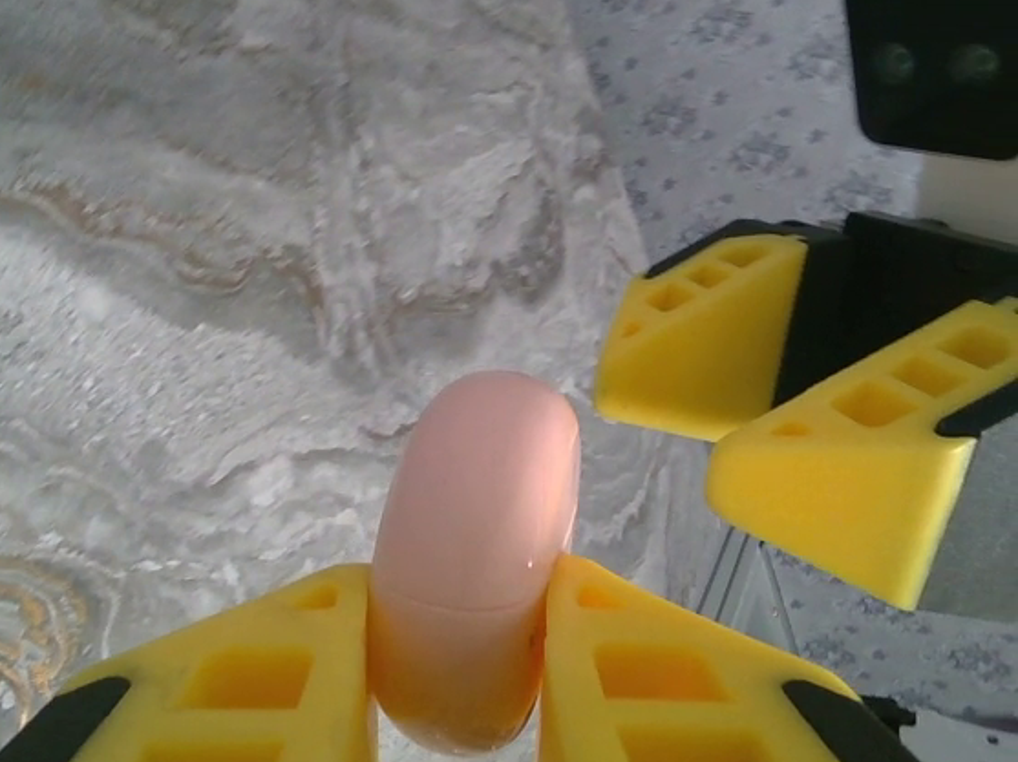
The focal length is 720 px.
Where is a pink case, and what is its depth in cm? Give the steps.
Pixel: (479, 501)
Endpoints: (378, 538), (549, 577)
Size in the image = sqrt((549 - 378)**2 + (577 - 538)**2) = 175 px
True size ~ 2.0 cm
Depth = focal length * true size / size in the image = 720 * 2.0 / 175 = 8.2 cm
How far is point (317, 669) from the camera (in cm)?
6.5
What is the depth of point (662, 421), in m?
0.175
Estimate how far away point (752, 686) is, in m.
0.061
